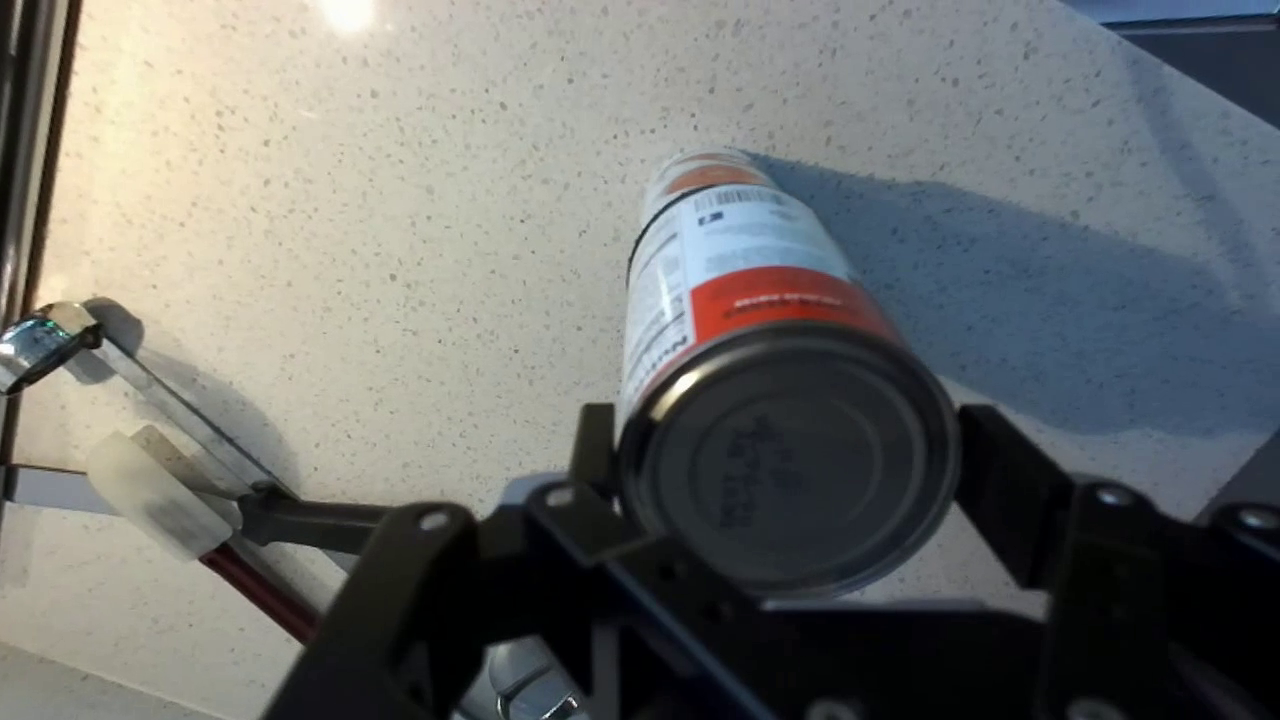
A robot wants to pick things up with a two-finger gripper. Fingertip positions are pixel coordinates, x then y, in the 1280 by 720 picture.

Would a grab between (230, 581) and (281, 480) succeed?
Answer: Yes

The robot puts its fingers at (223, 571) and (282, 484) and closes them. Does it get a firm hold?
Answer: Yes

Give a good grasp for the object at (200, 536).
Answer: [[260, 622], [281, 548]]

